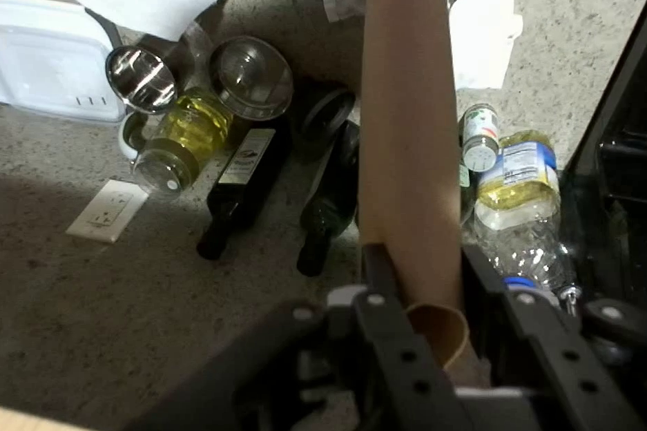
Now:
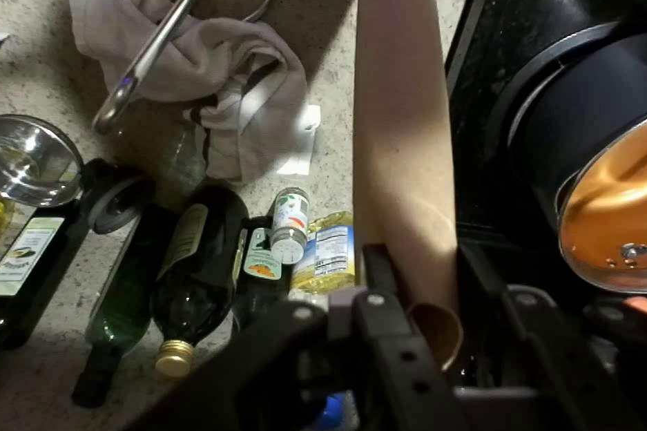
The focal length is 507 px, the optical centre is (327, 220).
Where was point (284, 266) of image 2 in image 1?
[473, 176]
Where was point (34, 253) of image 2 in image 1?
[256, 154]
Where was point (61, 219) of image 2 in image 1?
[273, 131]
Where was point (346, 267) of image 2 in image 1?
[538, 176]
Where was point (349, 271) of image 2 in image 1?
[541, 179]
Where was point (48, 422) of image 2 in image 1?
[274, 286]
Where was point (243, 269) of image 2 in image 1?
hidden
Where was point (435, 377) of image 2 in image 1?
on the gripper
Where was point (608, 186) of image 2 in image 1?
out of view
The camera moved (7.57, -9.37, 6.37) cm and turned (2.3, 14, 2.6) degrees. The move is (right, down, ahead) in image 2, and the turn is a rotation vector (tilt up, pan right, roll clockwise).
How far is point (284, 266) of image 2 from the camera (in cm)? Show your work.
Same point in image 1: (473, 176)
Lens distortion: small
With the camera's turn undone = (473, 176) rotated by (-2.3, -14, -2.6) degrees = (344, 194)
Shift in y = 194 − 266 = -72 px
Pixels from centre = 194 − 220 = -26 px
Depth = (focal length × move down − pixels from centre × move ahead) ÷ shift = (507 × (-9.37) − (-26) × 6.37) ÷ (-72) = (-4750.59 − (-165.62)) ÷ (-72) = -4584.97 ÷ (-72) = 63.7 cm
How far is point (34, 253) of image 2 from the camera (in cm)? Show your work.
Same point in image 1: (256, 154)
Lens distortion: small
With the camera's turn undone = (256, 154) rotated by (-2.3, -14, -2.6) degrees = (120, 177)
Shift in x = 120 − 34 = 86 px
Pixels from centre = 120 − 327 = -207 px
Depth = (focal length × move right − pixels from centre × move ahead) ÷ shift = (507 × 7.57 − (-207) × 6.37) ÷ 86 = (3837.99 − (-1318.59)) ÷ 86 = 5156.58 ÷ 86 = 60.0 cm
